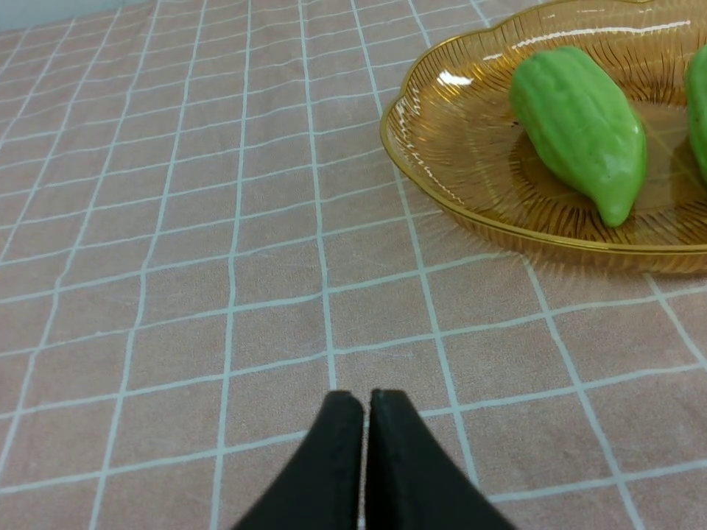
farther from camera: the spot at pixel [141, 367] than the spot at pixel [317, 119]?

No

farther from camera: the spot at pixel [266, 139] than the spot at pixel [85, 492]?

Yes

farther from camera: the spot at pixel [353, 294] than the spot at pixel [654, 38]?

No

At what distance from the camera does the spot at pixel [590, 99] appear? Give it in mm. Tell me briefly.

Looks like 321 mm.

